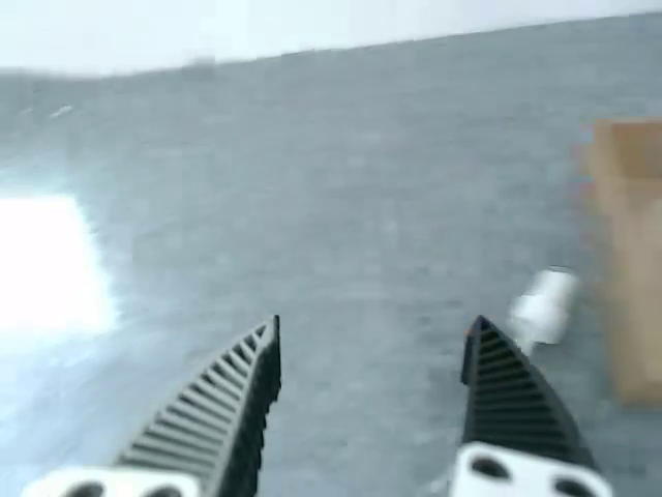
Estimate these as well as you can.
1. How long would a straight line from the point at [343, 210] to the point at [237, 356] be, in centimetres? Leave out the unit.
21.4
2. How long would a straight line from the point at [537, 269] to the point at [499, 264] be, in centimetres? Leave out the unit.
2.2
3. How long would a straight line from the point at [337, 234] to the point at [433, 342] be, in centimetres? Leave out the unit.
9.2
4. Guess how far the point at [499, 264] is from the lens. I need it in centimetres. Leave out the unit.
28.1
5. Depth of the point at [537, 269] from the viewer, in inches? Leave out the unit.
10.9
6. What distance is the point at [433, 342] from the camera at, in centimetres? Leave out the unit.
26.6
